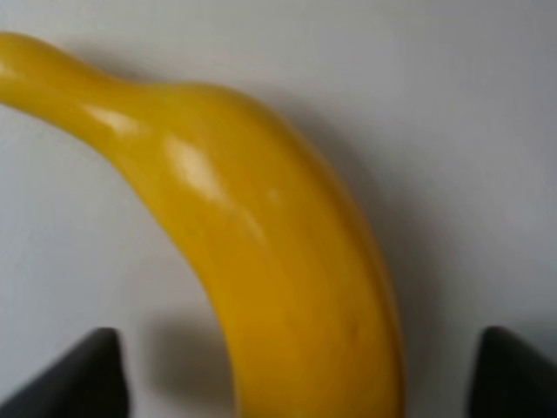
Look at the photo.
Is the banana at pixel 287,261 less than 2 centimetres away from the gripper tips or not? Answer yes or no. no
